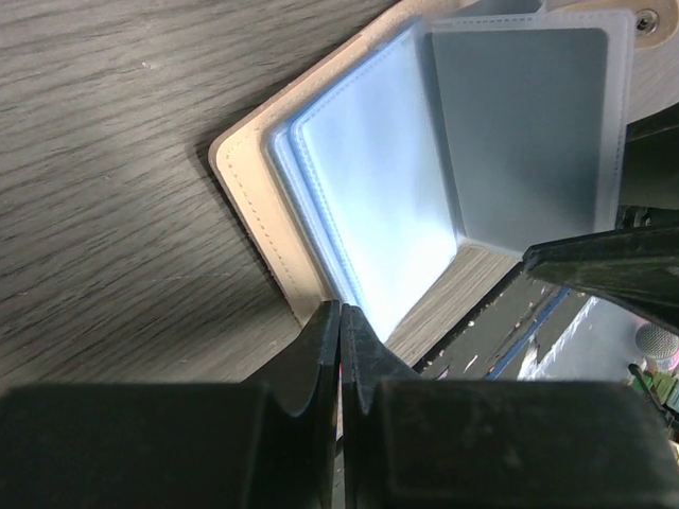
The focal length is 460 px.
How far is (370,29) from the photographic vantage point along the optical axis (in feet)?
0.435

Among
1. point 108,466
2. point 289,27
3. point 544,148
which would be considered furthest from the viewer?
point 544,148

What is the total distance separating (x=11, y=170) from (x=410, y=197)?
11.2cm

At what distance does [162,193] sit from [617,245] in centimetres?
11.8

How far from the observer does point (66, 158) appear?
0.299 feet

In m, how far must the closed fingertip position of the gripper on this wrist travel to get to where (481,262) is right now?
0.114

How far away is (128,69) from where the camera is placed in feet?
0.309

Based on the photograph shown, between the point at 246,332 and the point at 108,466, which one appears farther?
the point at 246,332

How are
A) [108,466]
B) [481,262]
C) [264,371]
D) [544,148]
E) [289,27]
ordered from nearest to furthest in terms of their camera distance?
1. [108,466]
2. [264,371]
3. [289,27]
4. [544,148]
5. [481,262]

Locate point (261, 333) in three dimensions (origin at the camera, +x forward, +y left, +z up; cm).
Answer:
(14.2, 2.4, -2.4)

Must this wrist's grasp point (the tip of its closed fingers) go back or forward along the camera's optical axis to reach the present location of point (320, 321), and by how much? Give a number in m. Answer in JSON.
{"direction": "back", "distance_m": 0.028}

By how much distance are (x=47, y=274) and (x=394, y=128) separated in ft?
0.327

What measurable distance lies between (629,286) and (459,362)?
13.1 cm

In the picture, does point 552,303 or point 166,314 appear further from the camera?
point 552,303

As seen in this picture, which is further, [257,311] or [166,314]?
[257,311]

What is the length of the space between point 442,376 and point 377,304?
0.102 m

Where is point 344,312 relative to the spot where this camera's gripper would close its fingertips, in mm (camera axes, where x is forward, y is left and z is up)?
(-17, -3, 2)

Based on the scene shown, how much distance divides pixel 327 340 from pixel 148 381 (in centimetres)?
5.0

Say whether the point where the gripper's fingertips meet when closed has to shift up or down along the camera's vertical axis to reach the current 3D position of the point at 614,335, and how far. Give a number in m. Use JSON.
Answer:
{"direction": "down", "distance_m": 0.078}

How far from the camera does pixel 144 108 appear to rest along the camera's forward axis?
3.88 inches

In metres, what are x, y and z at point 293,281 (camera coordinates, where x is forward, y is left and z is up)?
(0.141, 0.014, -0.008)

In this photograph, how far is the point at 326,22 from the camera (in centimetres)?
12.4

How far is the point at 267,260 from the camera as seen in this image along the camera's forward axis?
13.0 cm

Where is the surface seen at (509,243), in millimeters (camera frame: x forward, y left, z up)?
(171, -64, 4)

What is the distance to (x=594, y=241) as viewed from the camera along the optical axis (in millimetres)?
127

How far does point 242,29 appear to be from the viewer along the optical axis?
0.355ft

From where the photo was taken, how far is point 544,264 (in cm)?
13.4
